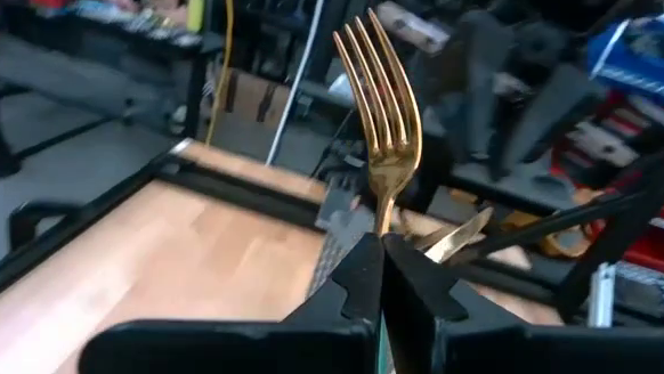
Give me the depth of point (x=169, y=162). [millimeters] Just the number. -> 637
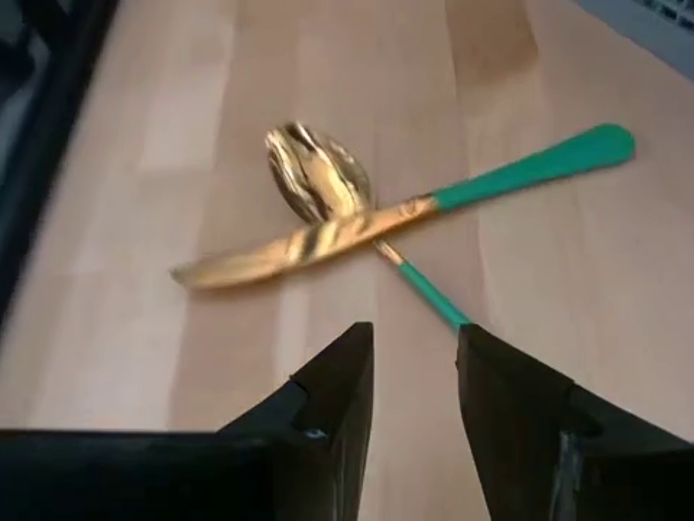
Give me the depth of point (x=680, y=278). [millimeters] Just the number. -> 193
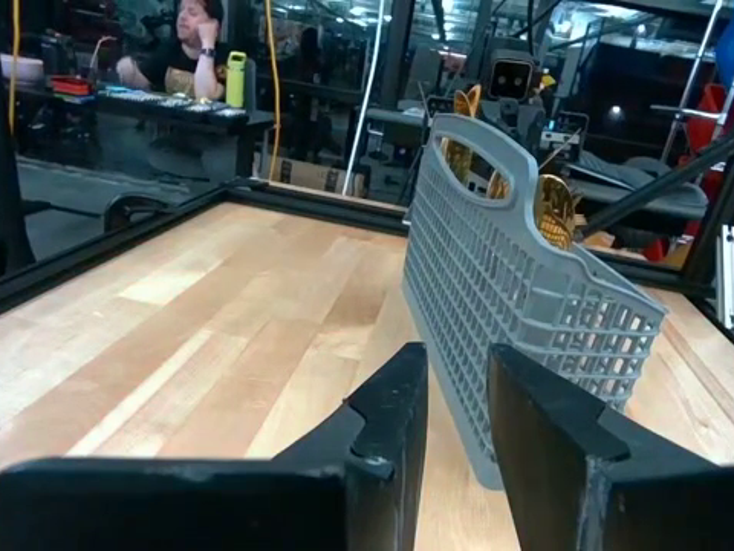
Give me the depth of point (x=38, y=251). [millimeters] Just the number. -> 2462
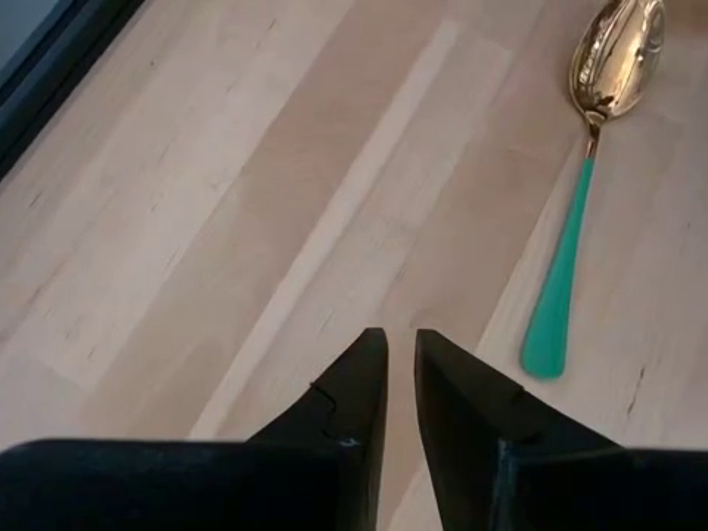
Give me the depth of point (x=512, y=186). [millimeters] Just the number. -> 245
